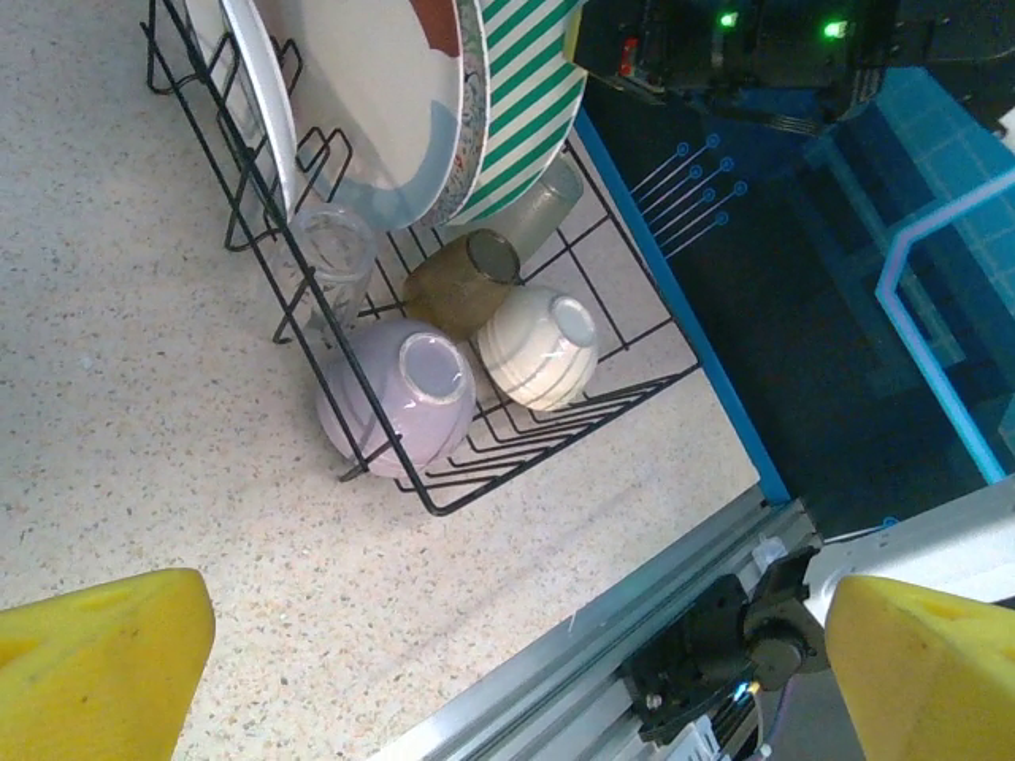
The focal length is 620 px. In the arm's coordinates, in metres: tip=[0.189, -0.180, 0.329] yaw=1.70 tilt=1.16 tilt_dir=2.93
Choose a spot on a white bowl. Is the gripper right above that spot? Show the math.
White bowl: at (536, 344)
Where the gripper would land: (131, 716)
Error right in the image ≈ 0.200 m
Error up in the image ≈ 0.276 m
Image right, in the arm's axes = (cos(yaw), sin(yaw)) = (cos(1.70), sin(1.70)) = (-0.129, 0.992)
Image up, in the arm's axes = (-sin(yaw), cos(yaw)) = (-0.992, -0.129)
Move = error right * image right + error up * image up = 0.200 * (-0.129, 0.992) + 0.276 * (-0.992, -0.129) = (-0.300, 0.163) m
New position = tip + move = (0.189, -0.180) + (-0.300, 0.163) = (-0.111, -0.017) m
Length of the move = sqrt((-0.300)^2 + 0.163^2) = 0.341 m
Lined up (within 0.02 m)? 0.341 >= 0.02, so no
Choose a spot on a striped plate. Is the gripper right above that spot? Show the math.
Striped plate: at (536, 86)
Where the gripper would land: (131, 716)
Error right in the image ≈ 0.101 m
Error up in the image ≈ 0.381 m
Image right, in the arm's axes = (cos(yaw), sin(yaw)) = (cos(1.70), sin(1.70)) = (-0.129, 0.992)
Image up, in the arm's axes = (-sin(yaw), cos(yaw)) = (-0.992, -0.129)
Move = error right * image right + error up * image up = 0.101 * (-0.129, 0.992) + 0.381 * (-0.992, -0.129) = (-0.391, 0.051) m
New position = tip + move = (0.189, -0.180) + (-0.391, 0.051) = (-0.202, -0.129) m
Length of the move = sqrt((-0.391)^2 + 0.051^2) = 0.394 m
Lined up (within 0.02 m)? 0.394 >= 0.02, so no
